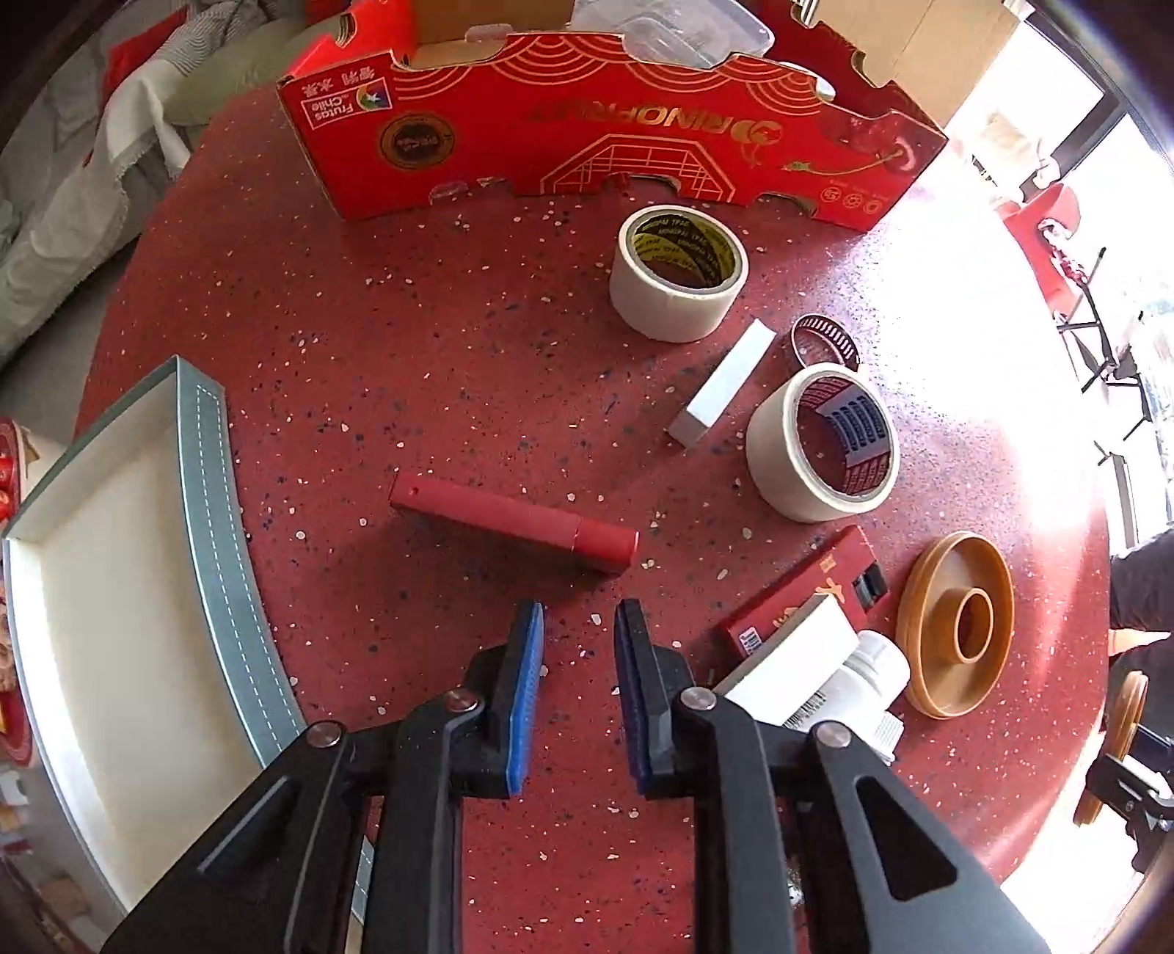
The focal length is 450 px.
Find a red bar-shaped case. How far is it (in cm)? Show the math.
Position in the image: (513, 523)
Opposite edges: (389, 491), (636, 555)
Size in pixels = √((636 − 389)² + (555 − 491)²) = 255 px
Physical size ≈ 6.7 cm
Distance = focal length × physical size ÷ size in pixels = 450 × 6.7 ÷ 255 = 11.8 cm
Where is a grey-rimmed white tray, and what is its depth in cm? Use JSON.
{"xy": [213, 514], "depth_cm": 11.2}
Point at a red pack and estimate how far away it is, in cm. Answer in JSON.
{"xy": [807, 587], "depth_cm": 13.1}
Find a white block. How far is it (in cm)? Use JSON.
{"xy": [723, 386], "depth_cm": 13.1}
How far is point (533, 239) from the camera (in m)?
0.157
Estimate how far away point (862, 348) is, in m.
0.162
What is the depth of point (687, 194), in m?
0.164
